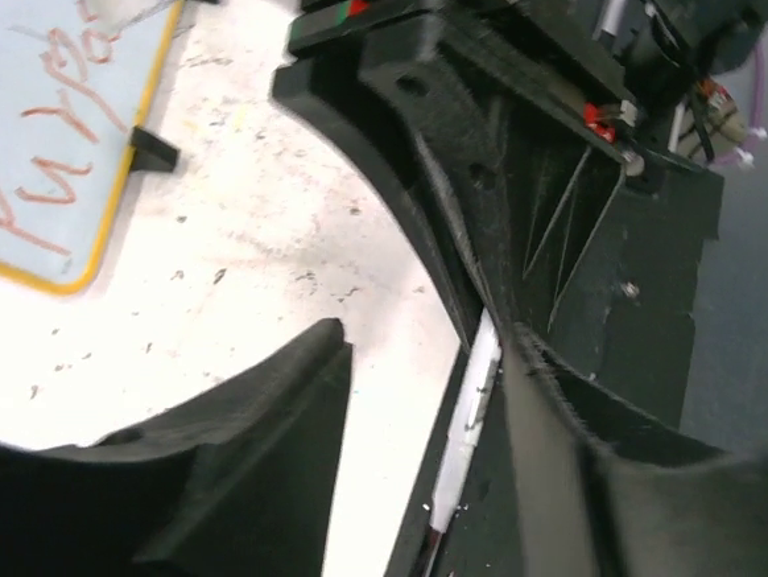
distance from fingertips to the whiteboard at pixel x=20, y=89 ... 10.1 in.
